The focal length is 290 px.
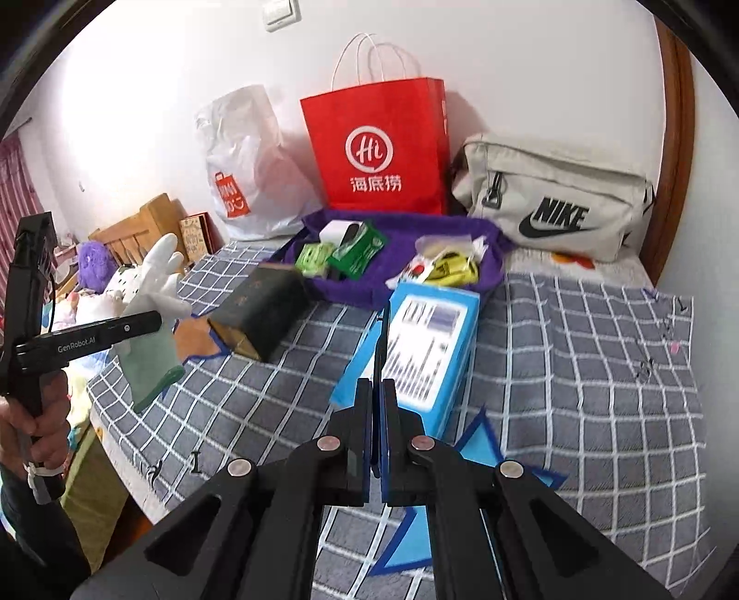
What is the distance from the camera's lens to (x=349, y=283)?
0.357m

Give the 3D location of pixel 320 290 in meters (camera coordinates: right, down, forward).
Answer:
(-0.074, -0.032, 0.375)

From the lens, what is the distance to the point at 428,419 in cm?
19.4

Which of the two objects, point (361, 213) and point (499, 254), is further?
point (361, 213)

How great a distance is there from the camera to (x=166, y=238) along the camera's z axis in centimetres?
20.5

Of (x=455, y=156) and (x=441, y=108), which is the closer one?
(x=441, y=108)

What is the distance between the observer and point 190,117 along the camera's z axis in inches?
21.77

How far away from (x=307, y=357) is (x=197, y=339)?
0.661 ft

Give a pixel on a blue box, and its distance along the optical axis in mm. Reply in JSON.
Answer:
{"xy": [429, 341], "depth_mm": 241}

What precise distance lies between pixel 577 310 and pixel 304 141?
24.75 inches

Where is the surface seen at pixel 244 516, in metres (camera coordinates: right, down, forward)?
(-0.032, 0.049, 0.050)

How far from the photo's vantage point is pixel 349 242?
1.400 ft

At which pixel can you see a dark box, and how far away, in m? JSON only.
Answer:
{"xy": [263, 314], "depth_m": 0.311}

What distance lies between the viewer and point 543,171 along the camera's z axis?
1.110 feet

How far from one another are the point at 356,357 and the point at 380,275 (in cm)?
18.9

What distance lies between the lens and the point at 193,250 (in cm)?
87.0

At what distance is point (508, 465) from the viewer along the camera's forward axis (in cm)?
6.4

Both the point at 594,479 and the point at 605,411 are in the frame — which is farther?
the point at 605,411

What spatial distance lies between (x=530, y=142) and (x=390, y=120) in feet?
0.737
